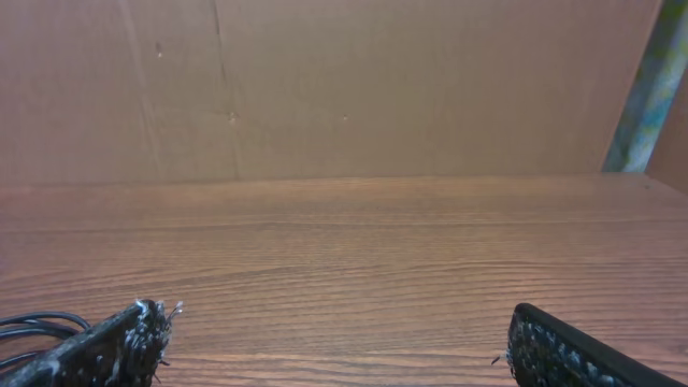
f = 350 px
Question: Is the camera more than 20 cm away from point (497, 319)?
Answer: yes

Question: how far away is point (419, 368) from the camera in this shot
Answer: Point (419, 368) sits about 28.5 cm away.

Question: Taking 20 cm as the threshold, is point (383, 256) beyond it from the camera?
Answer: yes

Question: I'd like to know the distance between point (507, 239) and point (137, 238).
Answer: It's about 49.4 cm.

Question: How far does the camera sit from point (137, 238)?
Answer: 47.2 cm.

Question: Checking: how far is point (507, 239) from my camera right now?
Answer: 44.9 cm.

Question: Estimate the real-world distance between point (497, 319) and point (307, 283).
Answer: Roughly 19.3 cm in a straight line.

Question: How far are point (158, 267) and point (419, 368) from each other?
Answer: Around 31.5 cm, point to point.

